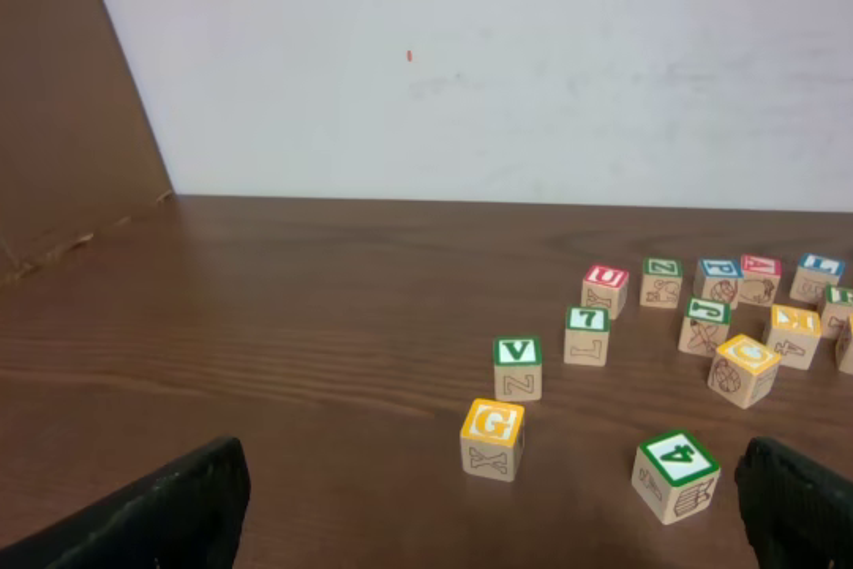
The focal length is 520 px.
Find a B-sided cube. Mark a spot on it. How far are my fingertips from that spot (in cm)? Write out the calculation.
Where the fingertips would meet: pixel (483, 466), depth ≈ 9.5 cm
B-sided cube: pixel (676, 471), depth ≈ 25.3 cm
Forward = object depth - fingertip depth = 25.3 - 9.5 = 15.8 cm
Right of the fingertips ≈ 9.4 cm
Down from the fingertips ≈ 5.9 cm
Total distance = sqrt(forward^2 + right^2 + down^2) = sqrt(15.8^2 + 9.4^2 + 5.9^2) = 19.3 cm
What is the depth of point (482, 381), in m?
0.358
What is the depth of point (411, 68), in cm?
57.0
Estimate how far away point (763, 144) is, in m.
0.551
